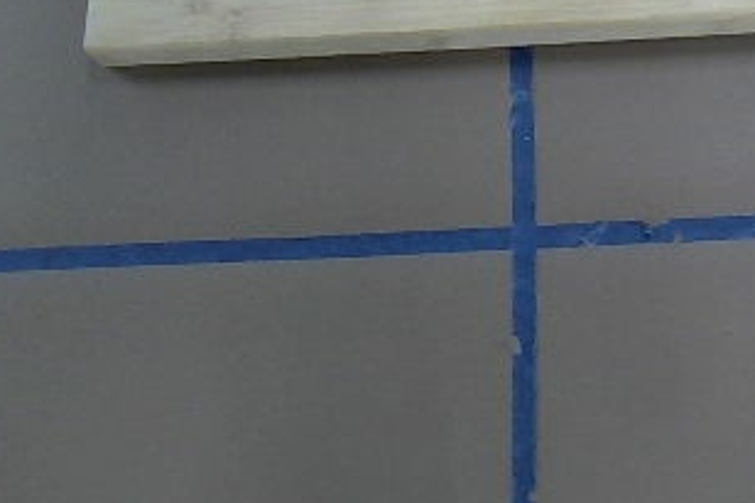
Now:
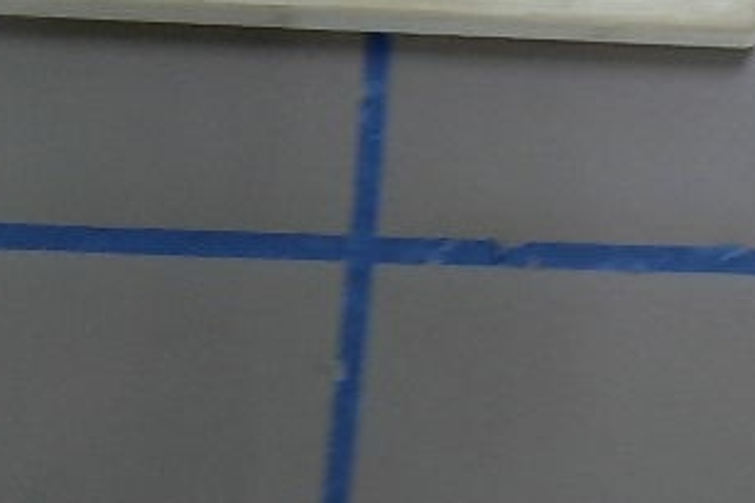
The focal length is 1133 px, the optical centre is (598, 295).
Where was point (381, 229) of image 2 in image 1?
[540, 219]
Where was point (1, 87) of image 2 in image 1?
[202, 125]
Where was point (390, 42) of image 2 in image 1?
[532, 54]
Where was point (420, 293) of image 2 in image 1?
[580, 272]
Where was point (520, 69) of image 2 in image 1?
[650, 66]
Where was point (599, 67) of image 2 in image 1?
[721, 57]
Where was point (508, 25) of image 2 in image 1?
[637, 28]
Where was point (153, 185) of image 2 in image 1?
[339, 198]
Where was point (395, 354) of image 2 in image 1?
[563, 328]
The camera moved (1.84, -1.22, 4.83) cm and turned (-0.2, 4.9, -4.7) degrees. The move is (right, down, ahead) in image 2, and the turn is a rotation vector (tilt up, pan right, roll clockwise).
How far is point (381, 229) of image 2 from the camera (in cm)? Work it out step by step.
In image 1: (540, 219)
Lens distortion: small
Corrected for the turn = (540, 219) rotated by (0.2, -4.9, 4.7) degrees = (449, 206)
Parallax in x = 449 - 381 = 68 px
Pixels from centre = 449 - 598 = -149 px
Depth = (focal length * move right - pixels from centre * move ahead) / parallax = (1133 * 1.84 - (-149) * 4.83) / 68 = (2084.72 - (-719.67)) / 68 = 2804.39 / 68 = 41.2 cm
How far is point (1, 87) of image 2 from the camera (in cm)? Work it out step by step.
In image 1: (202, 125)
Lens distortion: small
Corrected for the turn = (202, 125) rotated by (0.2, -4.9, 4.7) degrees = (106, 78)
Parallax in x = 106 - 1 = 105 px
Pixels from centre = 106 - 598 = -492 px
Depth = (focal length * move right - pixels from centre * move ahead) / parallax = (1133 * 1.84 - (-492) * 4.83) / 105 = (2084.72 - (-2376.36)) / 105 = 4461.08 / 105 = 42.5 cm
